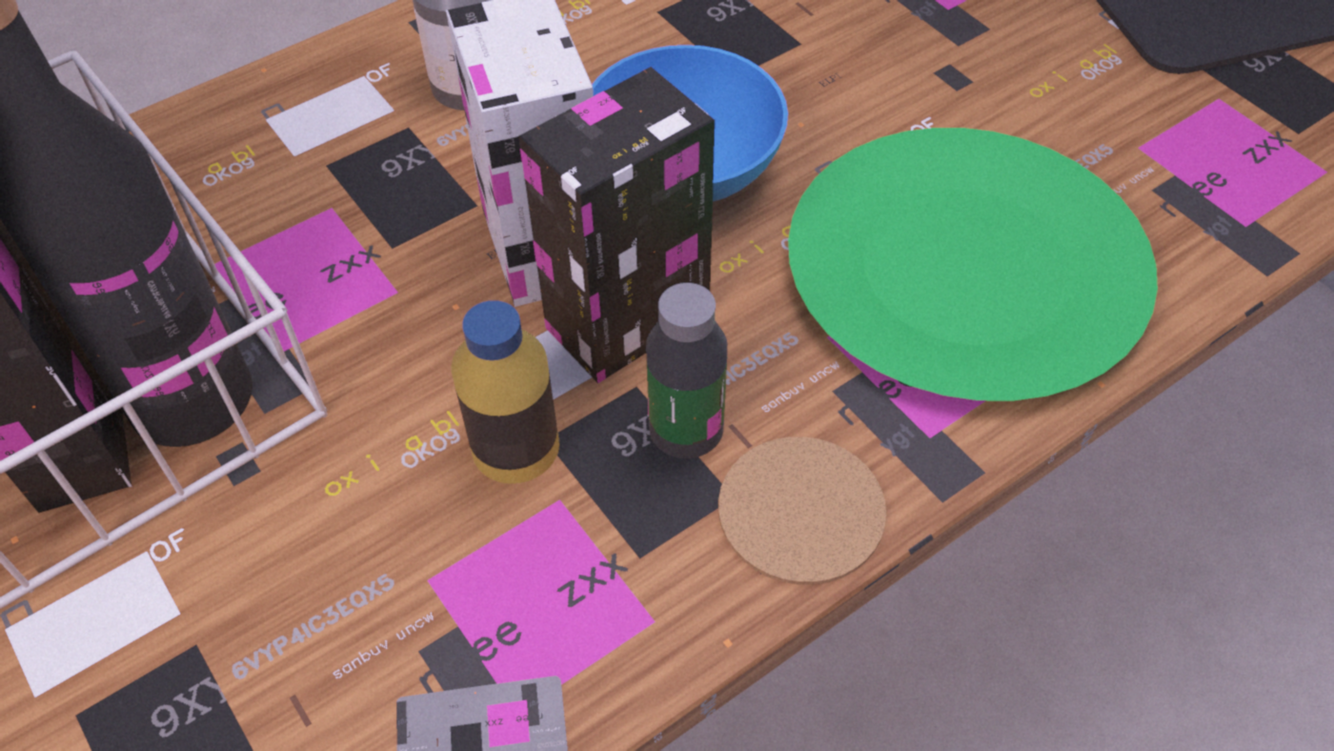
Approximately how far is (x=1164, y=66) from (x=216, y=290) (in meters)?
0.699

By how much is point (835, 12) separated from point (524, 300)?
372mm

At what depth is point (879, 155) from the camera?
2.855 ft

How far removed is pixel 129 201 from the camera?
24.00 inches

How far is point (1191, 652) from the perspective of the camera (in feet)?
5.136

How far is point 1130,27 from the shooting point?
3.133 ft

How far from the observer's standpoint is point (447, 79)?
900mm

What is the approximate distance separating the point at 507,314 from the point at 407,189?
260 mm

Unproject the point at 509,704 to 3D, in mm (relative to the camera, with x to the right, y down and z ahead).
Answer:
(-82, 171, 650)

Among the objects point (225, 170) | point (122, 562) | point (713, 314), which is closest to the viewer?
point (713, 314)

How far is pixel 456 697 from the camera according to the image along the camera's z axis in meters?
0.653

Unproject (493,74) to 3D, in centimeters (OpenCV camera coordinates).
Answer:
(-9.6, -16.7, 69.2)

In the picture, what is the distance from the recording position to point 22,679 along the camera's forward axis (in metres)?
0.661

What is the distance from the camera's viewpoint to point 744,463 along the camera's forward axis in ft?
2.402

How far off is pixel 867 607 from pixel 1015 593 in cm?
19.3

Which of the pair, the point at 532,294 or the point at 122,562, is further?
the point at 532,294

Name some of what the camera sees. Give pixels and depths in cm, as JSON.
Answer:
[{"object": "bottle", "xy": [505, 395], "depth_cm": 66.3}, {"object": "plate", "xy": [973, 264], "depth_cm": 82.2}]

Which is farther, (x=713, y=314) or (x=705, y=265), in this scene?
(x=705, y=265)
